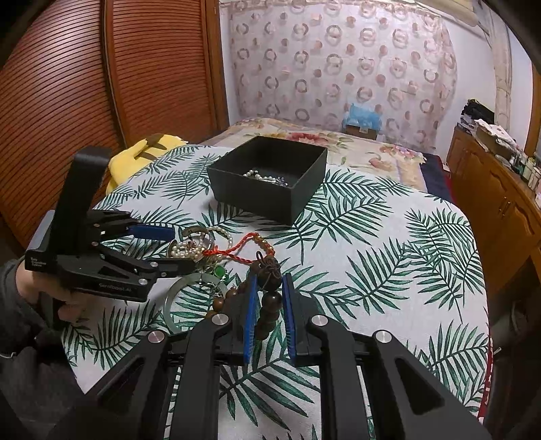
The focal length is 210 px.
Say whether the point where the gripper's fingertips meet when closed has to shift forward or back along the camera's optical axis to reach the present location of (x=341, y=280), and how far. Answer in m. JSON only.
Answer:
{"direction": "forward", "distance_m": 0.070}

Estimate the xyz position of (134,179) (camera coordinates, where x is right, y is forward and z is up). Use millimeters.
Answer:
(-306, 391, 111)

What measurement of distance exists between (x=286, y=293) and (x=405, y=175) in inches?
43.15

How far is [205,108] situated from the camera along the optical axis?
1.19 meters

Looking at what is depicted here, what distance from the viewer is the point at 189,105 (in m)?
1.05

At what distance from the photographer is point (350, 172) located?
1.105 ft

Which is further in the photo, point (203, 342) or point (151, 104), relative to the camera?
point (151, 104)

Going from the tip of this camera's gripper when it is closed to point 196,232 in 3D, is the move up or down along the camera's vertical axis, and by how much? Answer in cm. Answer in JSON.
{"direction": "up", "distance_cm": 3.2}

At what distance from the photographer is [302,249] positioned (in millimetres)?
231

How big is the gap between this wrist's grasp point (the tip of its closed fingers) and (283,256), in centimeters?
9.8

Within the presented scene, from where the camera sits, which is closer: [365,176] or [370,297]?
[370,297]

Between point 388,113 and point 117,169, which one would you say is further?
point 388,113

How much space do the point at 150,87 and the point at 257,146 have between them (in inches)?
36.01

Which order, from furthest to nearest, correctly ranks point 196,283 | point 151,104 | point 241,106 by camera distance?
point 241,106 → point 151,104 → point 196,283

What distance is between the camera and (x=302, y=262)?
0.22 meters

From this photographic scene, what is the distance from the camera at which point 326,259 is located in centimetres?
21.9

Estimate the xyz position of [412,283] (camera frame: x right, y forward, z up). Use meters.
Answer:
(0.157, 0.184, -0.061)

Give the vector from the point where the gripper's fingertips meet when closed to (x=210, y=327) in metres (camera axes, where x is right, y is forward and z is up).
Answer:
(-0.025, -0.055, -0.003)

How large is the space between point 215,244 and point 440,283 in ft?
0.91

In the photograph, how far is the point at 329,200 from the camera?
11.43 inches

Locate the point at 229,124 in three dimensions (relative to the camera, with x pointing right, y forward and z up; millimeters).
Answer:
(-501, 2297, 1270)

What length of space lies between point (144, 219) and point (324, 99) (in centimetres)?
206.9

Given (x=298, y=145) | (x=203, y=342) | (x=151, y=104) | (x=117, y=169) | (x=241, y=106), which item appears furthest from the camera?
(x=241, y=106)

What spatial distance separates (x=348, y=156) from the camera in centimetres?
104.1

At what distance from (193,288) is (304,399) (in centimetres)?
15.1

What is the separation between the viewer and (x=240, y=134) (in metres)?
1.22

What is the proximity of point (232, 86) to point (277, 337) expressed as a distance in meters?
2.52
